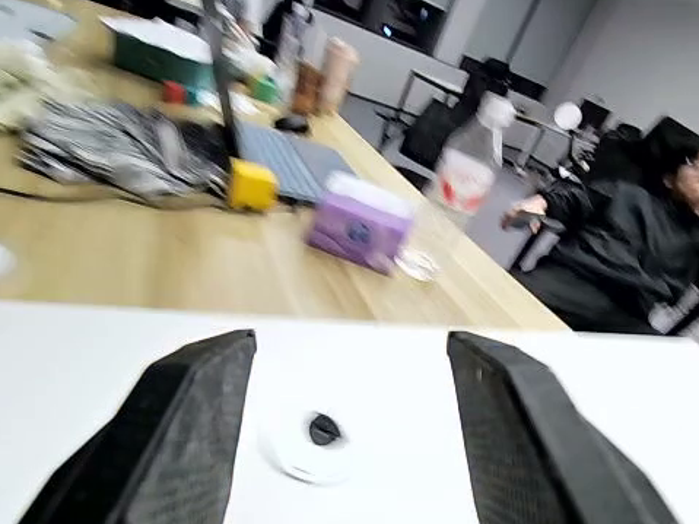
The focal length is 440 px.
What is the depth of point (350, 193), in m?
0.590
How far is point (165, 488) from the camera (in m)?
0.059
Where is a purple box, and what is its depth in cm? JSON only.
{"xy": [364, 222], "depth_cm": 55.0}
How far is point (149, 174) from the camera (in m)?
0.520
